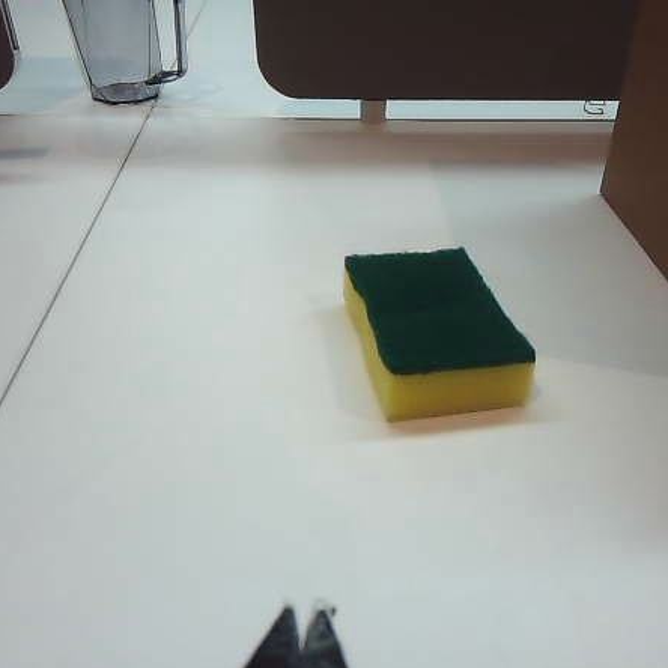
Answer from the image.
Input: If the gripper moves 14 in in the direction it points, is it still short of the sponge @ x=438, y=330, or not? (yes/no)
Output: No
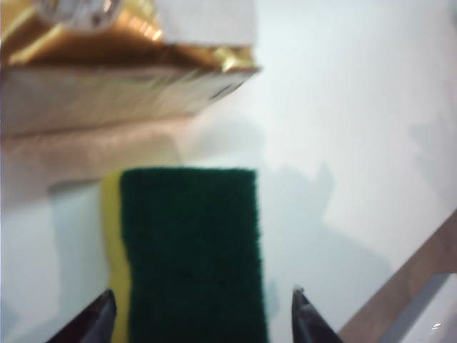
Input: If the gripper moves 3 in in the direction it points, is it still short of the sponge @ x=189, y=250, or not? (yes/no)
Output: No
